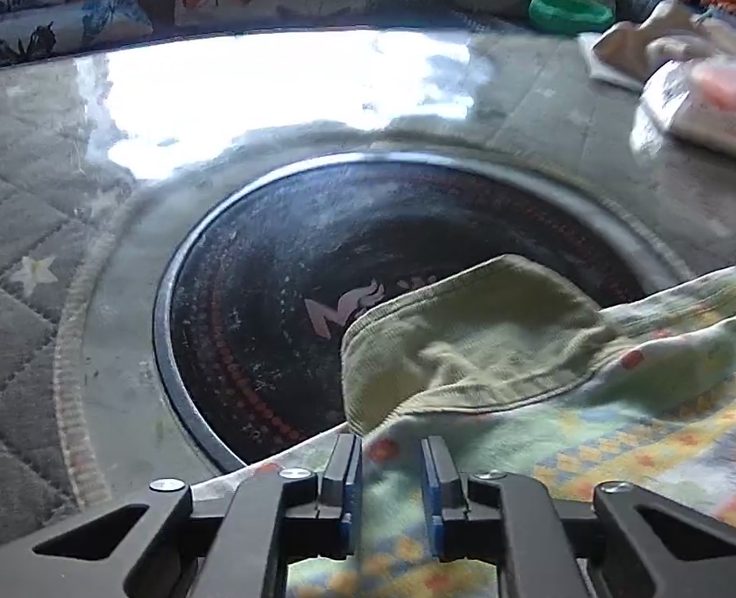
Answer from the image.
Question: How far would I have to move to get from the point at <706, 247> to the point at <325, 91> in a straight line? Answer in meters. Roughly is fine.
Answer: About 0.28 meters, straight-line.

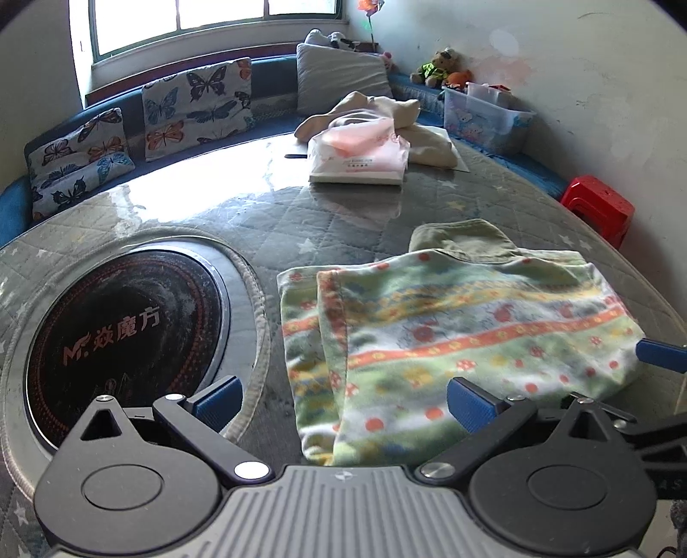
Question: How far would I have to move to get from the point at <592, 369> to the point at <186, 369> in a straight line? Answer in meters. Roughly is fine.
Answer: About 0.31 meters, straight-line.

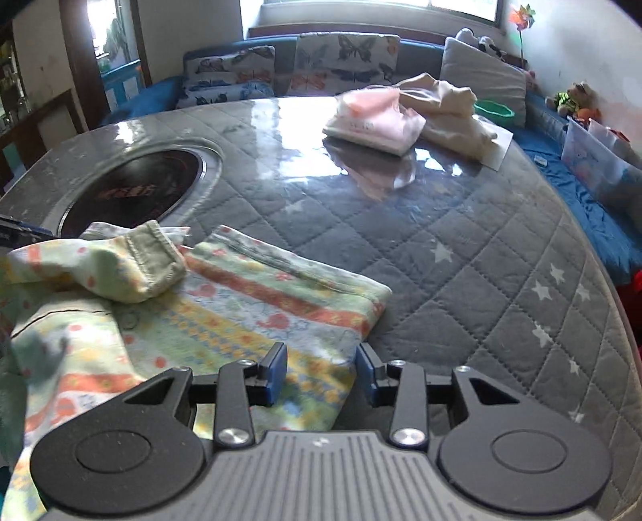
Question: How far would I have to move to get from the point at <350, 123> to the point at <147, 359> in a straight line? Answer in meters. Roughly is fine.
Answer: About 0.35 meters, straight-line.

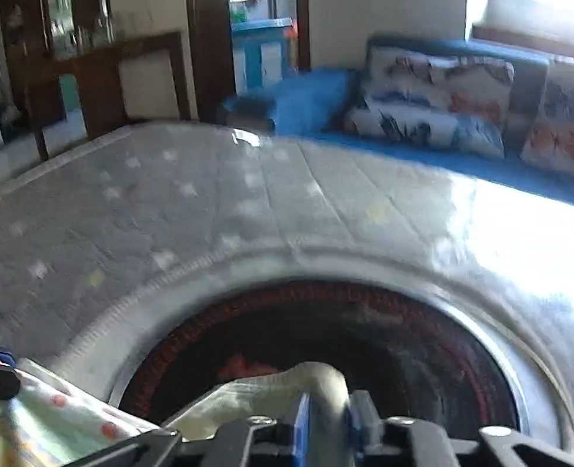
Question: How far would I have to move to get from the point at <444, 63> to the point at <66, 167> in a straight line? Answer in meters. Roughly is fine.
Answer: About 1.46 meters, straight-line.

